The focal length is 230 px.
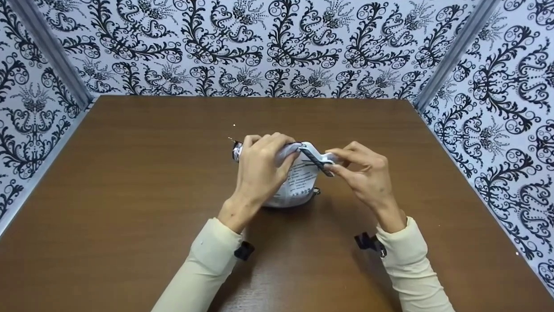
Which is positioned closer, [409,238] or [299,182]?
[409,238]

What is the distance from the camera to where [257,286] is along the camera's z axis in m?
0.444

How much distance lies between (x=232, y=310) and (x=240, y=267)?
7.3 centimetres

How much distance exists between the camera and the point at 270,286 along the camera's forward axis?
1.461 ft

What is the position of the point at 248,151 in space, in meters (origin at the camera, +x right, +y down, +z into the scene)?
(-0.048, -0.007, 0.388)

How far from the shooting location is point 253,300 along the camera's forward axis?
427 mm

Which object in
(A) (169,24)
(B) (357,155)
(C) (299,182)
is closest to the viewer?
(B) (357,155)

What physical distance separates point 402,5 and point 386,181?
528mm

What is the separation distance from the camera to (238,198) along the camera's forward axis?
0.371m

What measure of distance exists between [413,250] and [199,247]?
33.0cm

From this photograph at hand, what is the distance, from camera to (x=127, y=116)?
77.3 cm

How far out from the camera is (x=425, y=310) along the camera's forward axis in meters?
0.366

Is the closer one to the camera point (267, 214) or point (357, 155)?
point (357, 155)

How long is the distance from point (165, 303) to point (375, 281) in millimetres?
380

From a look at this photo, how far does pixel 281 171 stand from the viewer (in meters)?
0.393

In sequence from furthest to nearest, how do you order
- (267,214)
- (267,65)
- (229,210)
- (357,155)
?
1. (267,65)
2. (267,214)
3. (357,155)
4. (229,210)

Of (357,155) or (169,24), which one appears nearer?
(357,155)

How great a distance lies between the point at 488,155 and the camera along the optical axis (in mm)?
664

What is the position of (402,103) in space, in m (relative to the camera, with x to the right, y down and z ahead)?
(0.464, -0.195, 0.868)

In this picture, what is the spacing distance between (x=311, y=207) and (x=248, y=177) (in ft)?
0.819

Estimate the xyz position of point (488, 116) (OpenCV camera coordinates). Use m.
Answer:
(0.591, -0.111, 0.662)

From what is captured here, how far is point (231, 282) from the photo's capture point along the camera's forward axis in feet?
1.473

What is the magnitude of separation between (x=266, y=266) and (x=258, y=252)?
0.033 meters
